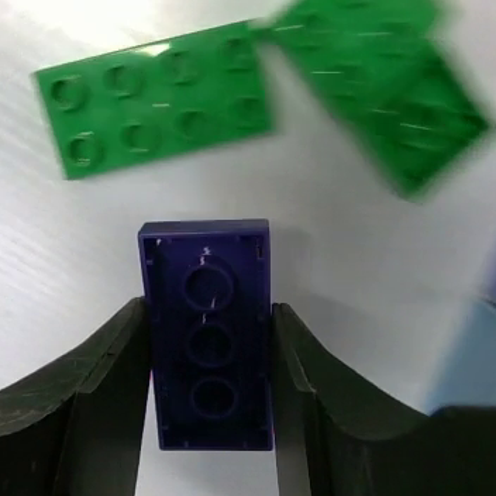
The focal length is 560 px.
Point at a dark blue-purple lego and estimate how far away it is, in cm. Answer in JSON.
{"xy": [206, 269], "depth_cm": 13.7}
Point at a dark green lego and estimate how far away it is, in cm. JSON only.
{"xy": [155, 100], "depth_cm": 16.2}
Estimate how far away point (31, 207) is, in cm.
17.6
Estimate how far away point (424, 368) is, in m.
0.202
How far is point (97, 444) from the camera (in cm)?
8.8
